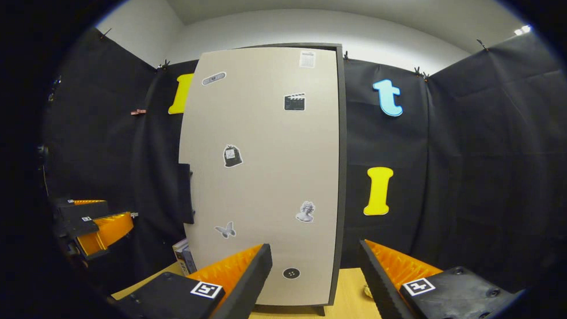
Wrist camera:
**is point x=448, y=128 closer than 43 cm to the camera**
no

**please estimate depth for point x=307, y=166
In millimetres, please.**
354 mm

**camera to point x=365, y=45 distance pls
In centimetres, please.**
92.2 cm

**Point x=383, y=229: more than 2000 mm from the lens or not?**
no

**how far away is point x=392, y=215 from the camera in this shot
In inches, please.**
31.7 in

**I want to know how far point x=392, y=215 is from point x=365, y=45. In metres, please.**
1.212 m

